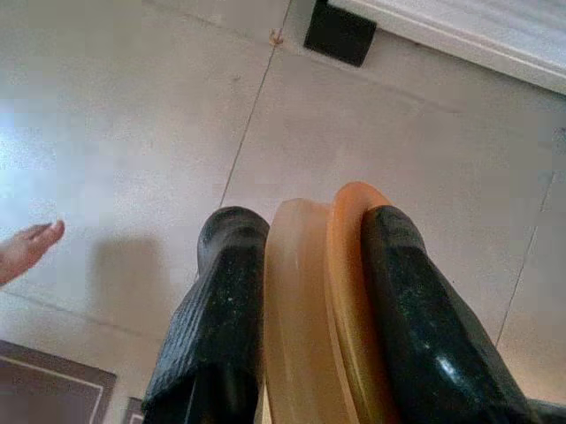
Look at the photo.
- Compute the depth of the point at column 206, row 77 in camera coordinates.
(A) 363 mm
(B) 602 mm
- B
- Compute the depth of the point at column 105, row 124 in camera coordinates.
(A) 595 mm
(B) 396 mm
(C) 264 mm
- A
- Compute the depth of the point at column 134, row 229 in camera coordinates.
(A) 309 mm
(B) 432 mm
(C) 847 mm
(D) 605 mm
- D
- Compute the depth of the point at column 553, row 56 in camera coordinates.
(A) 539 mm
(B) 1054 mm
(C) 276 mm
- A
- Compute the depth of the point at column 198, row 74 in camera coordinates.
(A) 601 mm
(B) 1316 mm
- A
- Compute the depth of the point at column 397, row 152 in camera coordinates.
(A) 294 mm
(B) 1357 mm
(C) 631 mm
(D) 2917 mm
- C
